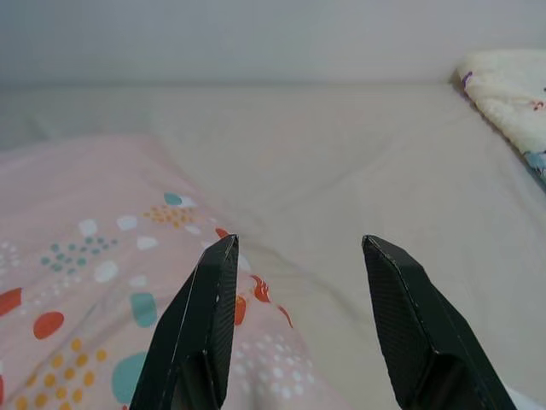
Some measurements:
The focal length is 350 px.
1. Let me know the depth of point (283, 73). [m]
0.881 m
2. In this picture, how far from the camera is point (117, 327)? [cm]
25.4 cm
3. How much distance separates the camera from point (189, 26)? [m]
0.813 m
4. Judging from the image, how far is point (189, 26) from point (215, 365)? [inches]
34.8 in
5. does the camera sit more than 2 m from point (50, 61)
No
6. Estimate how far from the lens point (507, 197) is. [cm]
58.8 cm
